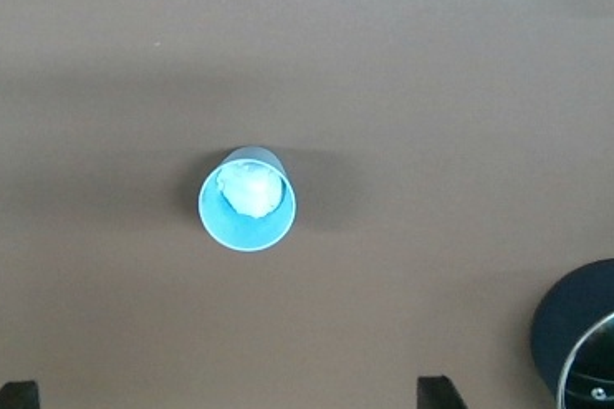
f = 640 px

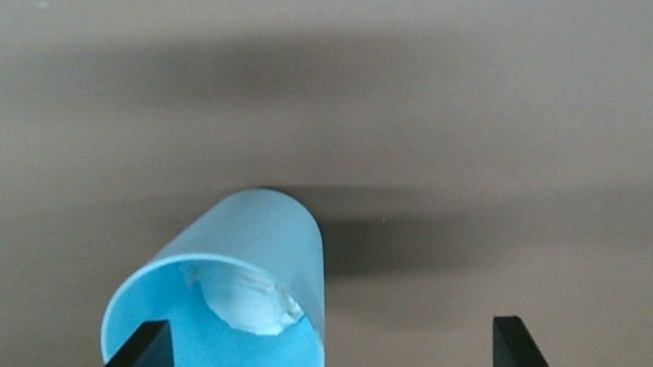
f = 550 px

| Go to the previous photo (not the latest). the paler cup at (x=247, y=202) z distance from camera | 564 mm |
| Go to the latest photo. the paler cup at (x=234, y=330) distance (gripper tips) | 99 mm |
